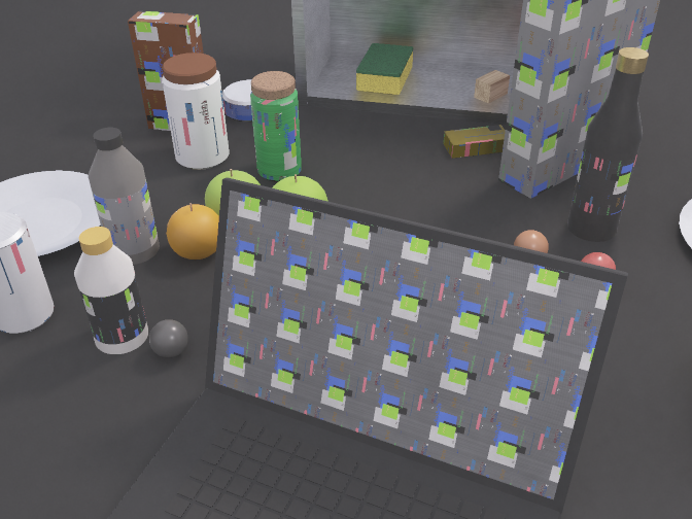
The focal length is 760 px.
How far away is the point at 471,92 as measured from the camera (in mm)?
1218

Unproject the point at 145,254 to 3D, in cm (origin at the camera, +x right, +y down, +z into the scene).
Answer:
(-24.3, -0.6, 91.3)

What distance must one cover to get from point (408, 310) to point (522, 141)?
0.433 m

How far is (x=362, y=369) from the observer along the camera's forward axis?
0.669 meters

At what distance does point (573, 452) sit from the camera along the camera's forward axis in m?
0.616

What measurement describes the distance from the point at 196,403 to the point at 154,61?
58.2cm

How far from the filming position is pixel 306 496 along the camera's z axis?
645 mm

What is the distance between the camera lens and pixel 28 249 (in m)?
0.778

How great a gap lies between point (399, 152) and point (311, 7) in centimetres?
27.5

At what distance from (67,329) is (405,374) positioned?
0.398 m

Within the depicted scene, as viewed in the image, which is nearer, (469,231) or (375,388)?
(375,388)

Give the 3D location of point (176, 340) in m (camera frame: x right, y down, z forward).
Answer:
(-0.173, 0.083, 0.769)

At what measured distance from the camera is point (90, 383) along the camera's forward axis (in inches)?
30.07

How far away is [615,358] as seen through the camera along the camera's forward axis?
2.577 ft

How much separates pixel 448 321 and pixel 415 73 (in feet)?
2.438

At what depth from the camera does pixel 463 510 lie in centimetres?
63.4

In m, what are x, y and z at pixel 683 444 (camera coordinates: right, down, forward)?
(0.309, 0.169, 0.702)

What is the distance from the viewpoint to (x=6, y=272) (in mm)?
766

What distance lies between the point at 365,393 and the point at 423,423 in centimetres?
5.8
